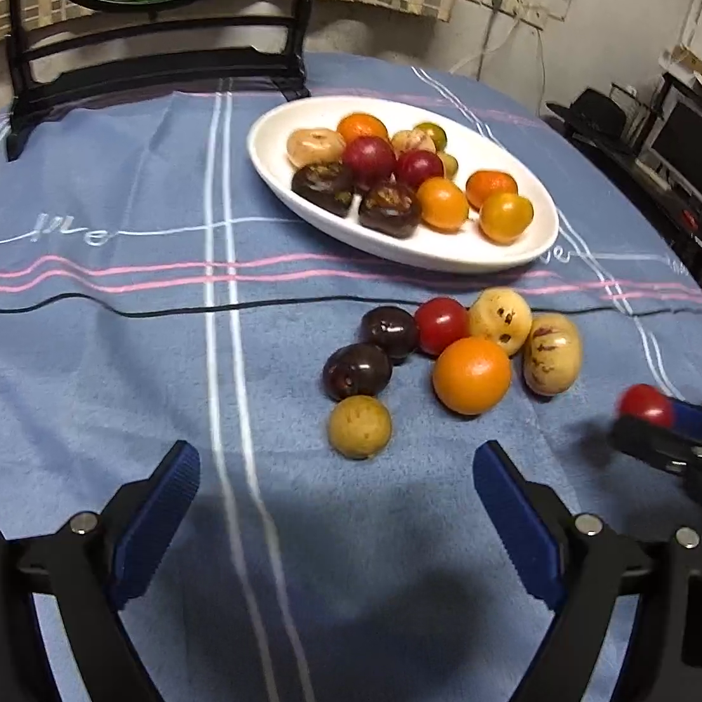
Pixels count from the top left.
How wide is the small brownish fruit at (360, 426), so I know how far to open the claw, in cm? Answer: Approximately 2.7 centimetres
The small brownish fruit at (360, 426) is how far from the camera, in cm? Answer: Approximately 15.1 centimetres
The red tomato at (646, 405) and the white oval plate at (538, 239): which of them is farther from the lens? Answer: The white oval plate
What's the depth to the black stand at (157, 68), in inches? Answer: Approximately 13.3 inches
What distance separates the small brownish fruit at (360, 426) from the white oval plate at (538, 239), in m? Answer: Approximately 0.204 metres
